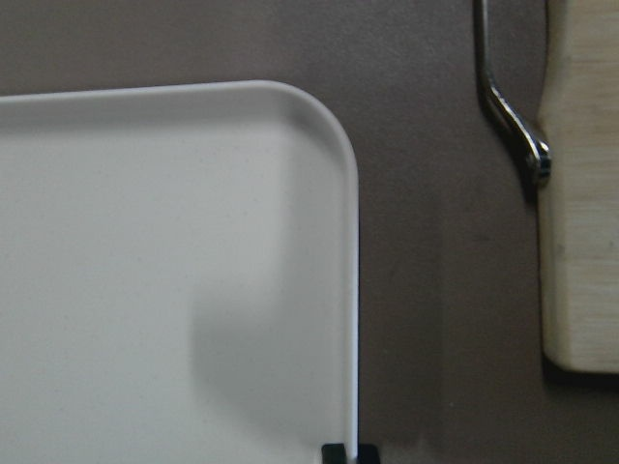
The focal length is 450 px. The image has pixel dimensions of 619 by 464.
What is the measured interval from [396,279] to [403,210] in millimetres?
24

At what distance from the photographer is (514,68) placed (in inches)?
5.77

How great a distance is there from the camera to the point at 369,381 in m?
0.153

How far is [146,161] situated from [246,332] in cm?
7.5

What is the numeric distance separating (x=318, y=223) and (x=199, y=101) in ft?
0.207

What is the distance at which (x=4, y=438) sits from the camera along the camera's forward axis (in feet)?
0.582

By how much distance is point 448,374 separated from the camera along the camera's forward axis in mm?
148

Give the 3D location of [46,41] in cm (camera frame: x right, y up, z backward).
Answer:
(-10.5, 7.6, -17.7)

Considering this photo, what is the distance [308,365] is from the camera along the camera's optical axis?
0.524 feet

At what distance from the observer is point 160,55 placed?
16.8 centimetres

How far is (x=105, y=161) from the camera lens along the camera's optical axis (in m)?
0.175

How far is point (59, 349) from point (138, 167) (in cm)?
7.8

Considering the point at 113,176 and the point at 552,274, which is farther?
the point at 113,176

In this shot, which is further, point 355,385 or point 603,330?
point 355,385

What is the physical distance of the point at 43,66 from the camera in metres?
0.177

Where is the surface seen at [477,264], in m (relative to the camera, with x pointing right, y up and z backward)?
(0.055, -0.011, -0.147)

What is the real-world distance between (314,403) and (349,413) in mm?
13

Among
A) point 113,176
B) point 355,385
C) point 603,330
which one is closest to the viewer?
point 603,330

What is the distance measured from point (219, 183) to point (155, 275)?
0.043m

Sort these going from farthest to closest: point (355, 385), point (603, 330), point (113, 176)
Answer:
point (113, 176), point (355, 385), point (603, 330)

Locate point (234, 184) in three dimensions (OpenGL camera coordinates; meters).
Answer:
(-0.028, 0.017, -0.166)

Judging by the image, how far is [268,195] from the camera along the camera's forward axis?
16.4cm

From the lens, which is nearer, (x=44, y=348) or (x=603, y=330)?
(x=603, y=330)
